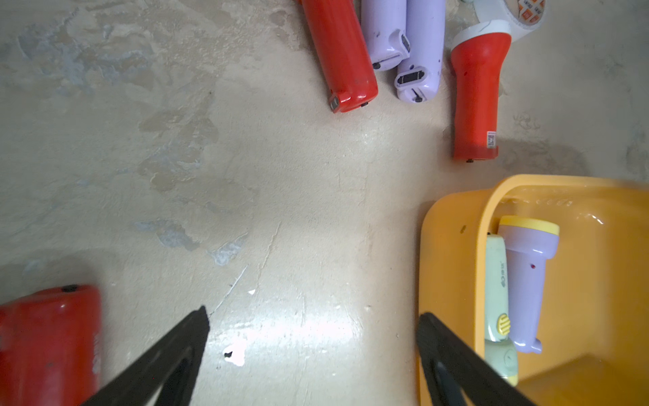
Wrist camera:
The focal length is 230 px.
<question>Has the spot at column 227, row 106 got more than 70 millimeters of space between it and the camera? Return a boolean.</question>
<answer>true</answer>
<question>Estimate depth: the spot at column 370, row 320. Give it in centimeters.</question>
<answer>approx. 20.4 centimeters</answer>
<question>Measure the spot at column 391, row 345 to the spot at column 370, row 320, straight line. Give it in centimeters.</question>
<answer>approx. 3.3 centimeters</answer>
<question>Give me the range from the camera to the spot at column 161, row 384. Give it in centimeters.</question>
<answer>approx. 6.8 centimeters</answer>
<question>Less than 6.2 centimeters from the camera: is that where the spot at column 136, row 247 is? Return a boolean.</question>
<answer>false</answer>
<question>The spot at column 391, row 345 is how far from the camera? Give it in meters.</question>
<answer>approx. 0.210 meters</answer>
